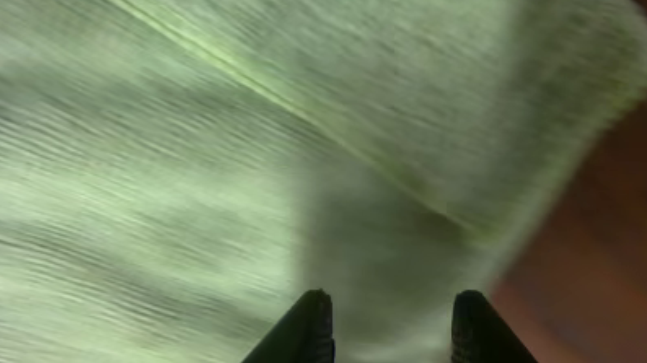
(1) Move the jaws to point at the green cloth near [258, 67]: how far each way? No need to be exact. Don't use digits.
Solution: two centimetres to the left, four centimetres up
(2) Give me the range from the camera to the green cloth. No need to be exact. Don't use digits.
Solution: ten centimetres
